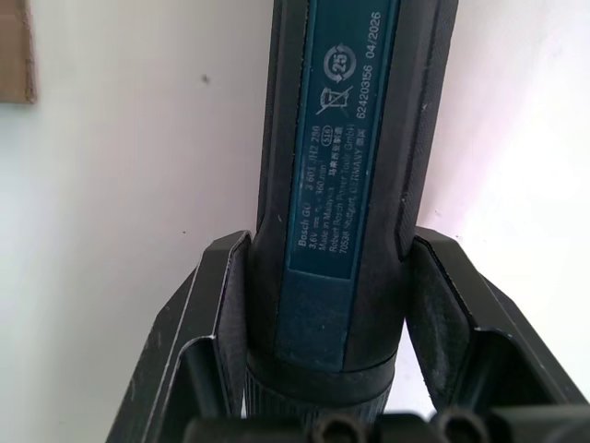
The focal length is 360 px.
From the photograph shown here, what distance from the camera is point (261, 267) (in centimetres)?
7.8

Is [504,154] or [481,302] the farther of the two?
[504,154]

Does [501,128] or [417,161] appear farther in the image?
[501,128]

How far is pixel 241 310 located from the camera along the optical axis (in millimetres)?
77

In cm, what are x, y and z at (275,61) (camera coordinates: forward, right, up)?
(7.2, -0.4, 3.2)

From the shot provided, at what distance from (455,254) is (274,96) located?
48mm

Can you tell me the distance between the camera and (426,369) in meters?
0.076

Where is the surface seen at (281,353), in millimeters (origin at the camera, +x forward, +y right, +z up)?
(79, -3, -29)

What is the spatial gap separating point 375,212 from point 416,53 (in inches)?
1.17

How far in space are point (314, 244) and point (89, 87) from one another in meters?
0.080

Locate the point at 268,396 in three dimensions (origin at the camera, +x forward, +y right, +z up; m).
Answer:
(0.084, -0.006, -0.041)

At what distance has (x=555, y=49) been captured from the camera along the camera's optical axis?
8.8cm

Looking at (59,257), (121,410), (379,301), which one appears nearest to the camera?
(121,410)

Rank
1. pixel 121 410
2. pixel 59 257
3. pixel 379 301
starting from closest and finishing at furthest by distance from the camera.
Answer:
pixel 121 410 → pixel 379 301 → pixel 59 257

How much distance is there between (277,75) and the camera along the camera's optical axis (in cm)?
7.2

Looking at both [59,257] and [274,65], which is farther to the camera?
[59,257]

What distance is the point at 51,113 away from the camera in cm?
10.3

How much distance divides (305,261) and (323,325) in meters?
0.015

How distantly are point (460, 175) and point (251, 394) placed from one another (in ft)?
0.261

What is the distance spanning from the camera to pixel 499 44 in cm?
8.8

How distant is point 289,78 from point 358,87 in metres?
0.014

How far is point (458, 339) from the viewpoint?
64mm

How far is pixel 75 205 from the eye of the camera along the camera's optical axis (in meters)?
0.110
